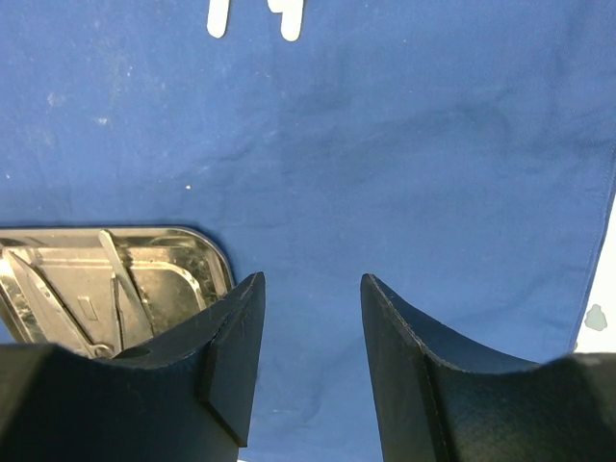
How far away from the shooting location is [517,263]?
0.226 m

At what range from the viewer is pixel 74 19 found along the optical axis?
0.225 metres

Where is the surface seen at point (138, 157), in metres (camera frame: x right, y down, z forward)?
(-0.119, -0.054, 0.253)

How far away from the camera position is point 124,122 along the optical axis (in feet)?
0.804

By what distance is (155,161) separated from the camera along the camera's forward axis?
0.826ft

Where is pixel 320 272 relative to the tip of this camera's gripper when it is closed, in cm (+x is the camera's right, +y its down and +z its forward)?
(0.5, 0.7, 11.0)

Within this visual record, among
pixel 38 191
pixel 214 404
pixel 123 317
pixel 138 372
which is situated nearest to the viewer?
pixel 138 372

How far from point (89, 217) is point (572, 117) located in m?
0.318

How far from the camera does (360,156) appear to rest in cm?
22.1

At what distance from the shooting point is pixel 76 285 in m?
0.321

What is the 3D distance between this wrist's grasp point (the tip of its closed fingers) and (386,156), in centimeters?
10.2

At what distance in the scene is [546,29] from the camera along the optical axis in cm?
17.5

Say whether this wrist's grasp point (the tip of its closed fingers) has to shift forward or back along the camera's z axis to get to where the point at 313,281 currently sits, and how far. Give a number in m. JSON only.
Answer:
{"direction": "forward", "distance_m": 0.114}

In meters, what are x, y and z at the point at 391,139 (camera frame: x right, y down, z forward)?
(0.042, -0.055, 0.213)

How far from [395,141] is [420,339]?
152mm

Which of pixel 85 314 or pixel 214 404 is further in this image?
pixel 85 314

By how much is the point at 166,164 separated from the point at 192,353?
207 millimetres

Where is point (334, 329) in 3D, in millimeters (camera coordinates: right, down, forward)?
(14, 68, 278)

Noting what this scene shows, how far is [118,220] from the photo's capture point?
0.280 m

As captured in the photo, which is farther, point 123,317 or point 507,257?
point 123,317

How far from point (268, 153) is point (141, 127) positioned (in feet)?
0.287

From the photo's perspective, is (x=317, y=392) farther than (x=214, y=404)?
Yes

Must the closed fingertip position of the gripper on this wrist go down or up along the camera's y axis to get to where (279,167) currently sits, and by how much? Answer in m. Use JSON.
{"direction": "up", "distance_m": 0.061}

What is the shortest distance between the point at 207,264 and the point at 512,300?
20.8 centimetres

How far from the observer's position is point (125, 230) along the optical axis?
0.279 m

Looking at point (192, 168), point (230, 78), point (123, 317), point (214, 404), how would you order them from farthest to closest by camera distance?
1. point (123, 317)
2. point (192, 168)
3. point (230, 78)
4. point (214, 404)

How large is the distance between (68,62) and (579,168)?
307 millimetres
